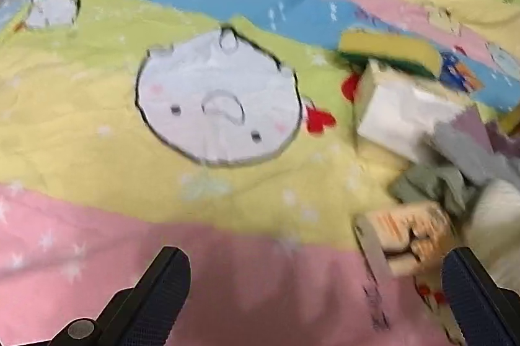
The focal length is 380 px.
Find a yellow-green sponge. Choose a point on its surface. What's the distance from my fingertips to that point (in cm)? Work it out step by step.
Where the fingertips would meet: pixel (316, 246), depth ≈ 13.1 cm
Yellow-green sponge: pixel (388, 49), depth ≈ 33.6 cm
Ahead = object depth - fingertip depth = 33.6 - 13.1 = 20.5 cm
Right of the fingertips ≈ 6.6 cm
Down from the fingertips ≈ -12.4 cm
Total distance = sqrt(ahead^2 + right^2 + down^2) = sqrt(20.5^2 + 6.6^2 + (-12.4)^2) = 24.9 cm
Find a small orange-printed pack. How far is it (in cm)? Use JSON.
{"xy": [410, 237], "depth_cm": 25.5}
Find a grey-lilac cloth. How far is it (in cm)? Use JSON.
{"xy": [494, 145], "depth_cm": 32.0}
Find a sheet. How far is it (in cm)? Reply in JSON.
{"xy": [134, 257], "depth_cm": 19.4}
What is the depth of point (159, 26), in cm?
32.2
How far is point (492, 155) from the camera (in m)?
0.30
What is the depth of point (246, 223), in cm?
24.4
